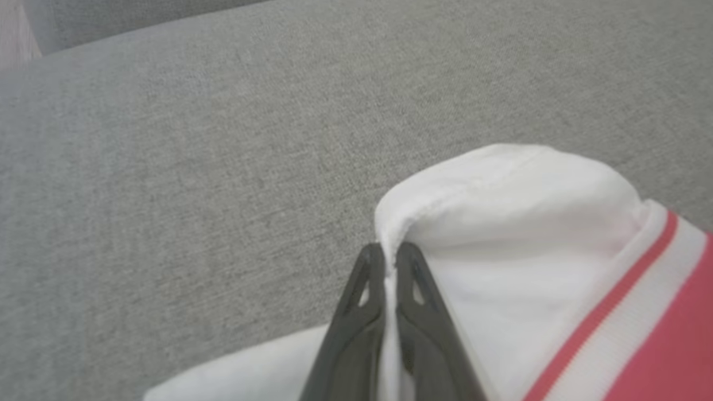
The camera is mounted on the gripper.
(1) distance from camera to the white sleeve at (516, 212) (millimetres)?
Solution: Roughly 97 millimetres.
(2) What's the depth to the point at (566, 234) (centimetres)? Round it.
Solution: I'd say 10 centimetres.
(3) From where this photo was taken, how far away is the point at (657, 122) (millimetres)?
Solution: Depth: 130 millimetres.
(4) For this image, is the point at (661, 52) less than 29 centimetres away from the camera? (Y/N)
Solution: Y
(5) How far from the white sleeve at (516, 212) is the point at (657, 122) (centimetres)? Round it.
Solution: About 8 centimetres, straight-line.
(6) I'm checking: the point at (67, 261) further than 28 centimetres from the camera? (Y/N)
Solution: N
